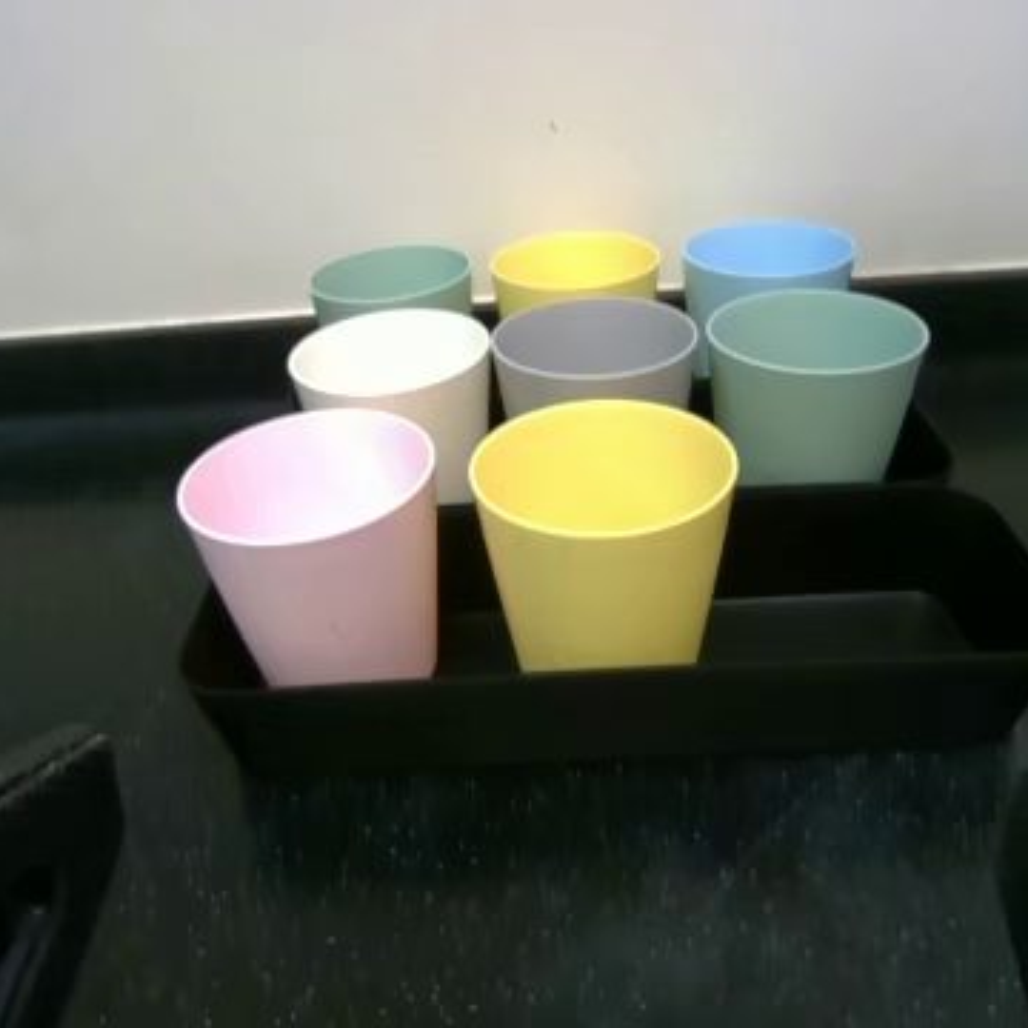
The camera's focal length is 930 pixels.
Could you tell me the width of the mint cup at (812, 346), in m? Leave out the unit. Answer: 0.069
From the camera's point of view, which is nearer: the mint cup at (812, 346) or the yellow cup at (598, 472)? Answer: yellow cup
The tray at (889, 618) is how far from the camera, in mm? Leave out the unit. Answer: 333
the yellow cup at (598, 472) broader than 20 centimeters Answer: no
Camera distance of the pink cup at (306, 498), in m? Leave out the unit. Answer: 0.312
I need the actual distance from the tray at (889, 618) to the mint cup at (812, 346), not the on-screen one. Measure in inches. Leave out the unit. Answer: 4.5
